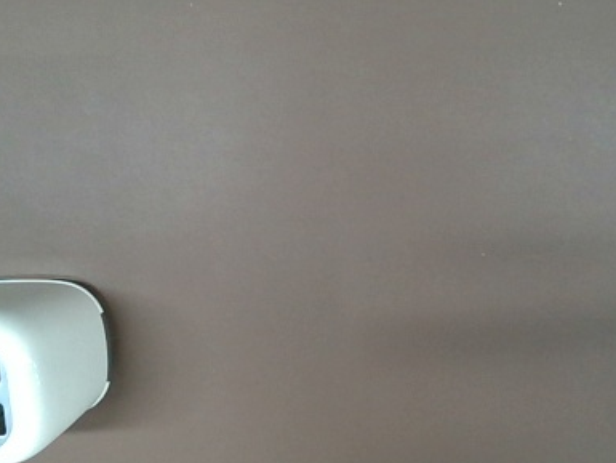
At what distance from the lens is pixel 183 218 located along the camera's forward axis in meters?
0.610

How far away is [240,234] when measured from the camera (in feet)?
2.001

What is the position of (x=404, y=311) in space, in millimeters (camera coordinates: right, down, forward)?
(95, 80, 612)

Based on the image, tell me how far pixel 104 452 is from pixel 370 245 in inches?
13.60

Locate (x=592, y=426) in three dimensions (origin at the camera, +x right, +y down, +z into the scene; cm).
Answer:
(29.0, 19.9, 61.6)

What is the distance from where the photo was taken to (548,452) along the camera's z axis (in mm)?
618

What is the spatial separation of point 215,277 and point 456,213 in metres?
0.245

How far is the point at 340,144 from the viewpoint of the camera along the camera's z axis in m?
0.604

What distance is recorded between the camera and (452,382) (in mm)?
616

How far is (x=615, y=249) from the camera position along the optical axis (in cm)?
60.6

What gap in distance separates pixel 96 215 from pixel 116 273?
0.059m

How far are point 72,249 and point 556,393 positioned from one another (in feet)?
1.657

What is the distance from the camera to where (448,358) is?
615 millimetres

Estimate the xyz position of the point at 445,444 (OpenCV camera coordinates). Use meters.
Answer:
(0.141, 0.218, 0.619)

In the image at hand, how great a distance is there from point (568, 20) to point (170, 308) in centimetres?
47.1

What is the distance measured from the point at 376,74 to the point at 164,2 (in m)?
0.212

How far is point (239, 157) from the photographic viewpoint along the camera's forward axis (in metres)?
0.606

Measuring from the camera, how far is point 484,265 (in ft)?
1.998
